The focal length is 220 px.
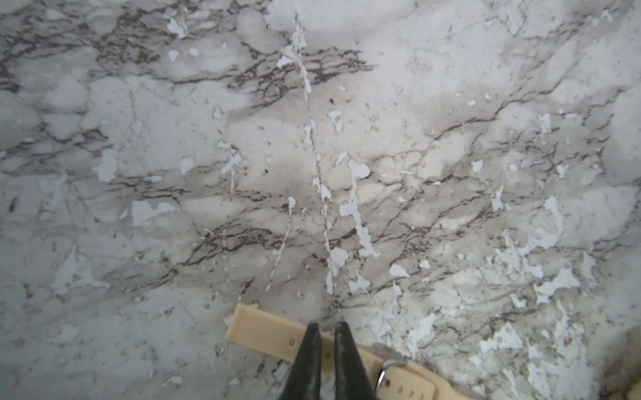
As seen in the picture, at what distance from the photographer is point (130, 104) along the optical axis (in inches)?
3.60

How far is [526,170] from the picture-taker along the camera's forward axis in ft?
0.368

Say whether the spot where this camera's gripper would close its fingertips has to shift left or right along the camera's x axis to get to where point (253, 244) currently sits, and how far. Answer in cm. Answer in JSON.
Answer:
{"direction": "left", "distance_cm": 2.9}

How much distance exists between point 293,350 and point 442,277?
72 mm

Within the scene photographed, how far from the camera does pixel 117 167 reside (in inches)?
3.54

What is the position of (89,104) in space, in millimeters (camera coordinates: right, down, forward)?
(-93, -37, 90)

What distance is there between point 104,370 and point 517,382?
177 mm

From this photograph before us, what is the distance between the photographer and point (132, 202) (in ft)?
0.295

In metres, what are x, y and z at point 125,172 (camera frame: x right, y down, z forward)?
(-0.079, -0.012, 0.090)

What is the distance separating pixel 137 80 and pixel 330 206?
94mm

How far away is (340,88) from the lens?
4.02 inches

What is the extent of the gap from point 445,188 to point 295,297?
8.3 cm

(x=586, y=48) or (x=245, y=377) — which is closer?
(x=245, y=377)

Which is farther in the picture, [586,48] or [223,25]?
[586,48]

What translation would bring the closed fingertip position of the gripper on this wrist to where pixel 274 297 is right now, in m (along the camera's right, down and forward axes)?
(-0.020, -0.014, -0.001)

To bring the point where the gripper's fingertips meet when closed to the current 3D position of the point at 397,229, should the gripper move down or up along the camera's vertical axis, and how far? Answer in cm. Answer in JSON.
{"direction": "up", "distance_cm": 4.0}

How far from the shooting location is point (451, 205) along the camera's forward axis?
106mm

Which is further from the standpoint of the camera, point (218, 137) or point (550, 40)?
point (550, 40)

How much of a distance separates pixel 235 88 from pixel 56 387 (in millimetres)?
128

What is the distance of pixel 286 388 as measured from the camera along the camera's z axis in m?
0.062

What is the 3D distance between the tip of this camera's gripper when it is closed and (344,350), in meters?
0.021

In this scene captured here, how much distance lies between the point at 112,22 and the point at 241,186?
8.2 centimetres

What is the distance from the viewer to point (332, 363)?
2.75 inches

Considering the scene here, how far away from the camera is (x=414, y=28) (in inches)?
4.26

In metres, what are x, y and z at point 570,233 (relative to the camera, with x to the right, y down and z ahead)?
(0.125, 0.014, 0.113)
